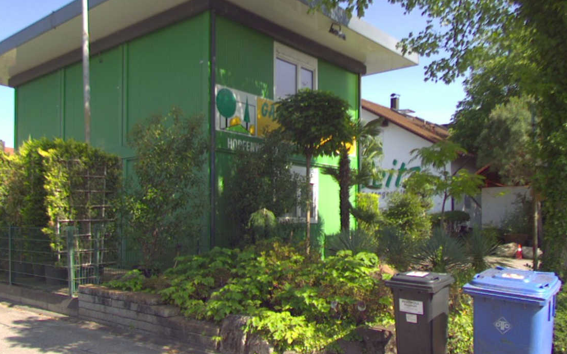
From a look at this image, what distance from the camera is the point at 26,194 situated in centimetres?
938

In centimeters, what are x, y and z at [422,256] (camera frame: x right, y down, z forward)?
(204, 115, 770)

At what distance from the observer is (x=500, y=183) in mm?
22015

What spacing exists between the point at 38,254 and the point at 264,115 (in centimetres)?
559

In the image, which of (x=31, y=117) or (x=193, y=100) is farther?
(x=31, y=117)

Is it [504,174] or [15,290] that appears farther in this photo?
[504,174]

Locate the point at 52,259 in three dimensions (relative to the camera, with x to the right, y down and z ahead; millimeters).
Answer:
(-4149, 1435, 8842)

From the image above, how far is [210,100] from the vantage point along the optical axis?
10.3 m

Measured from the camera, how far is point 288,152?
10.4 m

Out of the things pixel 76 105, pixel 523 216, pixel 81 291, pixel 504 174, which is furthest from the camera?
pixel 504 174

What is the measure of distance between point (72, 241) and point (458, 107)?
101 feet

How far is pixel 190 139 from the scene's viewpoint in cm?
881

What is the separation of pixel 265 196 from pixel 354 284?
3764mm

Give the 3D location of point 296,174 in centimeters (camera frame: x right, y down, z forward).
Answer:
(25, -4, 1026)

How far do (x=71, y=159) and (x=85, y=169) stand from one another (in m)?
0.30

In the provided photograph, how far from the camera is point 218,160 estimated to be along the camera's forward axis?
10.5m

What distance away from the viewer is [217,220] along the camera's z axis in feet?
33.7

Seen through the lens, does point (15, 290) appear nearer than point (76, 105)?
Yes

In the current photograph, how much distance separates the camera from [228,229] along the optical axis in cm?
1060

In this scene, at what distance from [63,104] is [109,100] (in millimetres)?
2287

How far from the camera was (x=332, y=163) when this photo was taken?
1380 centimetres

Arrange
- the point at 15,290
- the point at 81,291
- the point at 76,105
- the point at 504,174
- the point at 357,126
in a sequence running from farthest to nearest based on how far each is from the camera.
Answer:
the point at 504,174, the point at 76,105, the point at 357,126, the point at 15,290, the point at 81,291

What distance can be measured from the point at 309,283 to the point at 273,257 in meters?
1.16
